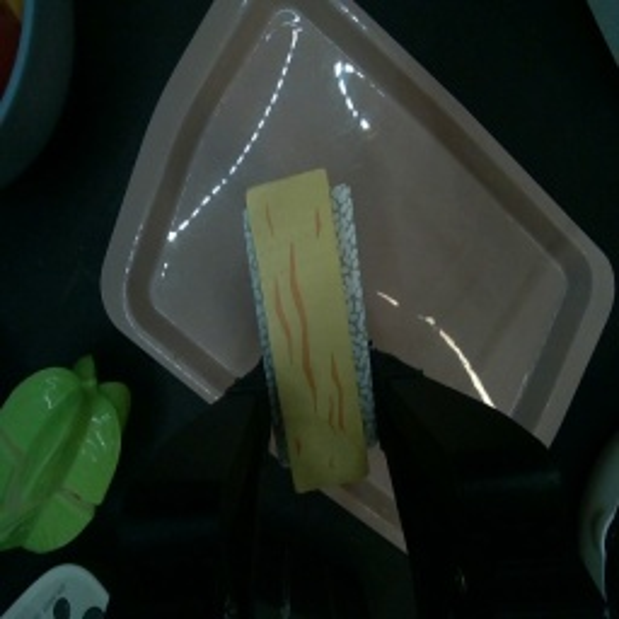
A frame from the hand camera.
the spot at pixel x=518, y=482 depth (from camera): 7.3 centimetres
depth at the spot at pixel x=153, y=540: 6.9 centimetres
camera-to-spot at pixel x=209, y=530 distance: 6.9 centimetres
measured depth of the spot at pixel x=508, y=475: 7.3 centimetres
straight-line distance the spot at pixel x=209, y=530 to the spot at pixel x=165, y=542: 0.8 centimetres
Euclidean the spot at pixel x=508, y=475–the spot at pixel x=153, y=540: 6.8 centimetres
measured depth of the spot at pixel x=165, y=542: 6.9 centimetres
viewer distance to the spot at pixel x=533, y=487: 7.2 centimetres
